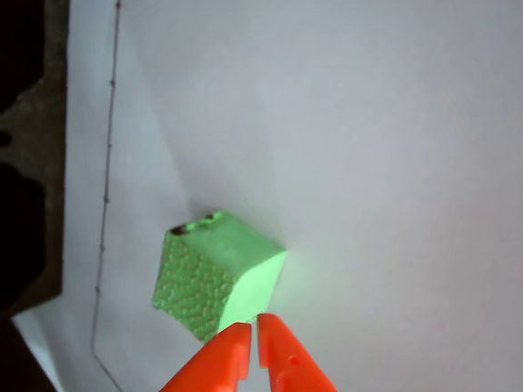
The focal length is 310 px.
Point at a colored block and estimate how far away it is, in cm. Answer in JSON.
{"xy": [221, 268], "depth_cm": 10.0}
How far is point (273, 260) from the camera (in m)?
0.11
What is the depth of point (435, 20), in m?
0.07
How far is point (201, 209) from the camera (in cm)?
14.4
